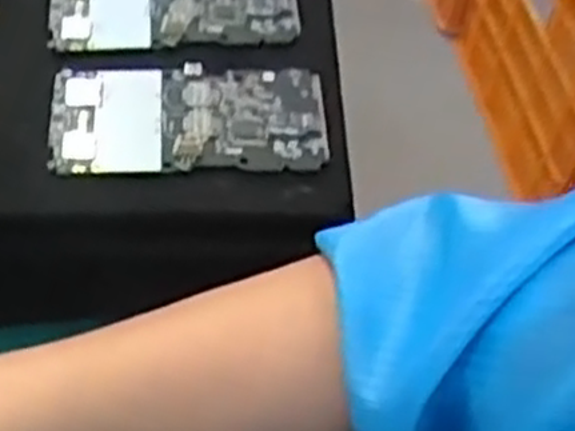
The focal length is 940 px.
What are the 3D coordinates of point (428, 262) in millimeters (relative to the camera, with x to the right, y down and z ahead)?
(50, 18, 362)

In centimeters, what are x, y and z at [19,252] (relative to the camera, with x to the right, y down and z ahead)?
(-12.7, 1.7, 43.4)

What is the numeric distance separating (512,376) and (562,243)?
4.6cm

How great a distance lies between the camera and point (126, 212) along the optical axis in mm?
418

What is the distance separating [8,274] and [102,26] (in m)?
0.139

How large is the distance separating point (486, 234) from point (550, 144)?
1024 mm

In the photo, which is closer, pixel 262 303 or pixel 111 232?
pixel 262 303

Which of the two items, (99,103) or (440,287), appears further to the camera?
(99,103)

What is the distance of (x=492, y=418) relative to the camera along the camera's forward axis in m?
0.333

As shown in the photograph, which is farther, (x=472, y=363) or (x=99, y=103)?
(x=99, y=103)

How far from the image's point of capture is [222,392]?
1.140 ft

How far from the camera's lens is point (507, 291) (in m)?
0.328

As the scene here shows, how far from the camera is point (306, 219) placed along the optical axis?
42.8 centimetres

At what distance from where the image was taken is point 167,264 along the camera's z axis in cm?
44.3

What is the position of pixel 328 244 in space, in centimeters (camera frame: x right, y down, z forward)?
(1.6, 1.2, 39.0)

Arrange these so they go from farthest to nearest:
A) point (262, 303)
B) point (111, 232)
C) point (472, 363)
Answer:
point (111, 232) > point (262, 303) > point (472, 363)

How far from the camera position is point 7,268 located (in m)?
0.443

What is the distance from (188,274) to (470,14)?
1.189 meters

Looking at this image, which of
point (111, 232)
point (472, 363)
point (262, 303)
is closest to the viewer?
point (472, 363)

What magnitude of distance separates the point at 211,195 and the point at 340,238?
0.225 ft

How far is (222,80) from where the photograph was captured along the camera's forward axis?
467mm

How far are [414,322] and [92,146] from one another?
6.85 inches

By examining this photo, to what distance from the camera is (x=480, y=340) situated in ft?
1.103
